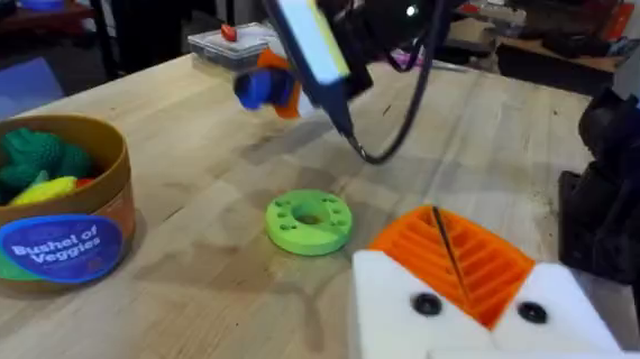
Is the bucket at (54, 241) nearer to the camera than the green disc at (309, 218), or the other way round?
the bucket

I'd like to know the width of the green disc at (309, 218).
8 centimetres

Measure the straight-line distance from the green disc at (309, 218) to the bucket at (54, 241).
22 centimetres

